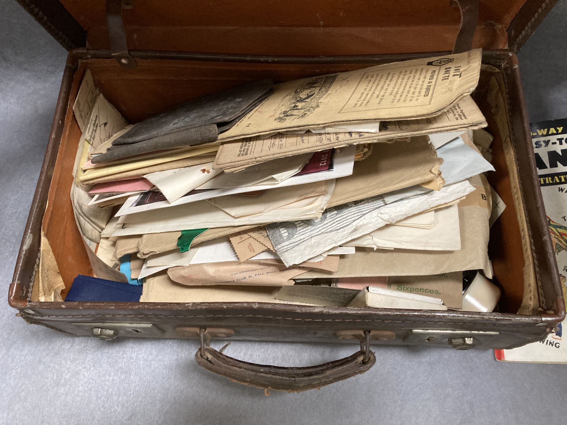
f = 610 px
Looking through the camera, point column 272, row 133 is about 454 millimetres away.
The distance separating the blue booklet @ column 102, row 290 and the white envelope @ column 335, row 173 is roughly 239 millimetres.
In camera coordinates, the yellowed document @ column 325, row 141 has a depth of 435 millimetres.
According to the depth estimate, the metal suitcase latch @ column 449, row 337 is 517 millimetres from the camera.
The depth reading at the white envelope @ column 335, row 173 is 457 millimetres.
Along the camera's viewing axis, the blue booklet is 542 millimetres out.
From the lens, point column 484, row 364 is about 628 millimetres away.
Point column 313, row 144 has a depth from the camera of 436 millimetres.
